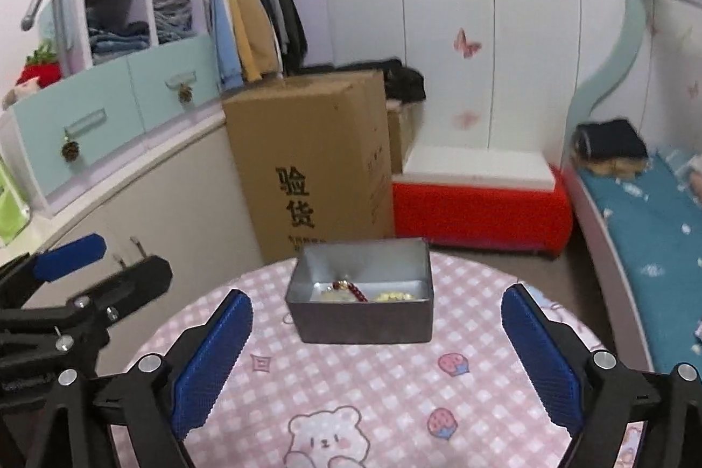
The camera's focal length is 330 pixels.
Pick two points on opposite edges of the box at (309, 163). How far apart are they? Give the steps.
Physical span ≈ 52.8 cm
Opposite edges: (240, 177), (389, 147)
Span in the image = √((389 - 240)² + (177 - 147)²) = 152 px
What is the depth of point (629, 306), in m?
0.66
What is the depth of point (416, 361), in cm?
30.9
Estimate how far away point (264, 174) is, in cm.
104.4
